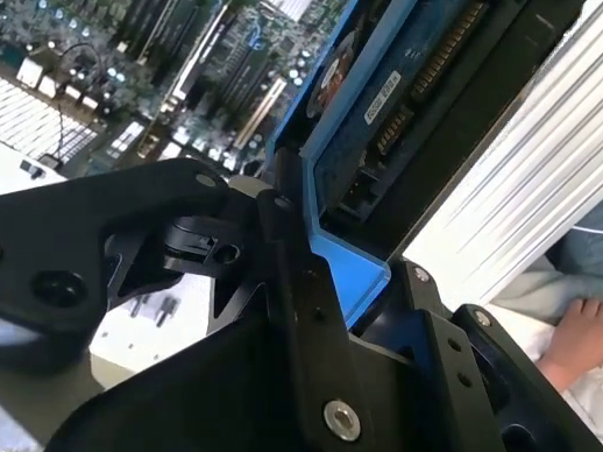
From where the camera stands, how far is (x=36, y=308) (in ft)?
0.209

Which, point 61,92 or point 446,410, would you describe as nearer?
point 446,410

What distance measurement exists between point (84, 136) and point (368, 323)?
390 mm

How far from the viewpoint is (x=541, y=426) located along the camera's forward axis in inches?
3.62

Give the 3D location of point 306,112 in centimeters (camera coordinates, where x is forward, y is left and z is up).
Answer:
(19.6, -0.2, 4.9)

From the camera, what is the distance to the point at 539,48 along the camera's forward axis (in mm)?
104

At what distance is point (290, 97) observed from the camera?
0.462m

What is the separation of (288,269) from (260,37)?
398 mm

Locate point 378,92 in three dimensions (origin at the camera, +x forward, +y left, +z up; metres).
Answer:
(0.130, -0.022, 0.038)

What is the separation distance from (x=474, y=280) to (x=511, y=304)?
272mm

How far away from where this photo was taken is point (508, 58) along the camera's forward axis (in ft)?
0.347

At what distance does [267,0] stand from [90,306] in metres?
0.412

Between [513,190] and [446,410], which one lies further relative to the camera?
[513,190]

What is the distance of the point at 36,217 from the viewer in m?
0.077

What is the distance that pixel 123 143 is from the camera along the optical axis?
426 millimetres

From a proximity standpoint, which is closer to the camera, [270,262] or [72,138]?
[270,262]

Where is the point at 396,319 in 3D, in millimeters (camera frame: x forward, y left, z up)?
(111, -23, -23)

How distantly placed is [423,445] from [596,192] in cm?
58.6

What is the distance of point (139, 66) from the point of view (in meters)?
0.451

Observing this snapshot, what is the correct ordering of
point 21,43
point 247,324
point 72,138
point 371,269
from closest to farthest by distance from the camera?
1. point 247,324
2. point 371,269
3. point 72,138
4. point 21,43

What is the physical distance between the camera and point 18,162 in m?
0.345

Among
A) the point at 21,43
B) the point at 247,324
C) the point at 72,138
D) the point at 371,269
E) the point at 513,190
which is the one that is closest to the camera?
the point at 247,324

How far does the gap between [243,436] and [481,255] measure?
0.584m
